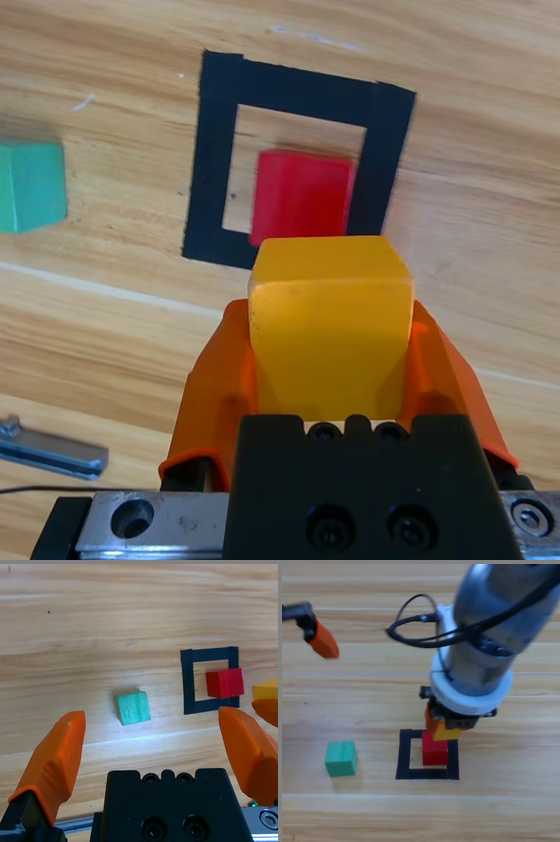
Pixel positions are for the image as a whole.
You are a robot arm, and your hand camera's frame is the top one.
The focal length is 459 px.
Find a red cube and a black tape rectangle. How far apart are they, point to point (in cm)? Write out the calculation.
Red cube: at (300, 196), depth ≈ 20.0 cm
Black tape rectangle: at (209, 164), depth ≈ 23.2 cm
Difference across the image ≈ 5.2 cm
Depth difference = 23.2 - 20.0 = 3.2 cm
Straight-line distance = √(difference across the image² + depth difference²) = √(5.2² + 3.2²) = 6.1 cm
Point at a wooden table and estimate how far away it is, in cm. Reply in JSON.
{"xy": [538, 209], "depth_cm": 22.2}
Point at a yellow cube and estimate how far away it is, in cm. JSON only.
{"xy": [330, 328], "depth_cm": 11.6}
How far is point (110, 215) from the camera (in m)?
0.247
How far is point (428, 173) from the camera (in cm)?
22.2
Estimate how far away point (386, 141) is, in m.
0.219
